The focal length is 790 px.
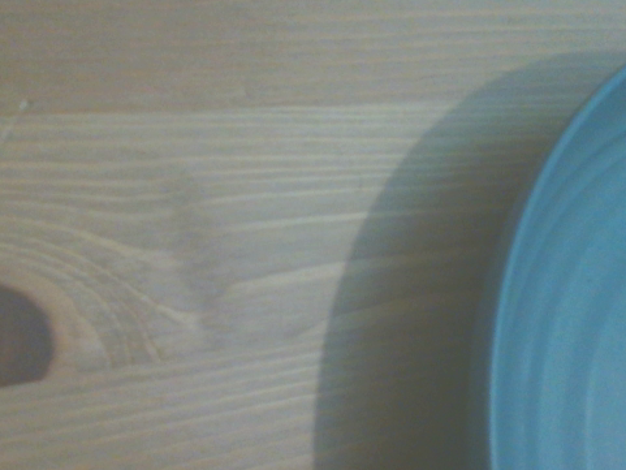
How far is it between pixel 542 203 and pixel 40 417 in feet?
0.346

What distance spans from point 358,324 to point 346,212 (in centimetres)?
2.3

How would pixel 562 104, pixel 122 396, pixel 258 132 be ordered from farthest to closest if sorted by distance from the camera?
pixel 562 104
pixel 258 132
pixel 122 396

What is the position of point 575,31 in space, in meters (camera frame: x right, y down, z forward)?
(0.064, -0.050, 0.198)

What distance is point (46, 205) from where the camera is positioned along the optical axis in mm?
137

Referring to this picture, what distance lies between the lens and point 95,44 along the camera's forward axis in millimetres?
147

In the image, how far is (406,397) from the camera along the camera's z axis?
0.523 feet

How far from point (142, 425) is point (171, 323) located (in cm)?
1.8

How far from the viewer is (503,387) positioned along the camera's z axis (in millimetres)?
161

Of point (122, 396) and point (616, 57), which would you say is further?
point (616, 57)

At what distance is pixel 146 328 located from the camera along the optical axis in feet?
0.461

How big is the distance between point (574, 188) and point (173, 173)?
8.7 cm

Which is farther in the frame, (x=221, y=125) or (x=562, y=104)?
(x=562, y=104)

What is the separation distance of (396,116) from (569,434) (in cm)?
7.6

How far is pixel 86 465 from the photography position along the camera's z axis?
5.20 inches

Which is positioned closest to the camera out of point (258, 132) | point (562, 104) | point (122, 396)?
point (122, 396)

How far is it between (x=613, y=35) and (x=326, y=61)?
8.2 cm

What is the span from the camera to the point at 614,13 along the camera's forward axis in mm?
205

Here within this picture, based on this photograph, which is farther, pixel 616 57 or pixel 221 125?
pixel 616 57

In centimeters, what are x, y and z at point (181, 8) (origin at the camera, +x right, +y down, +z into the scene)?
(-2.6, -4.5, 15.5)

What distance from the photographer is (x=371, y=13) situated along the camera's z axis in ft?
0.570

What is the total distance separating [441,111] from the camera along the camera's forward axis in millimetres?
177

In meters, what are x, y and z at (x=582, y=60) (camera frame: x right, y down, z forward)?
(0.065, -0.043, 0.197)
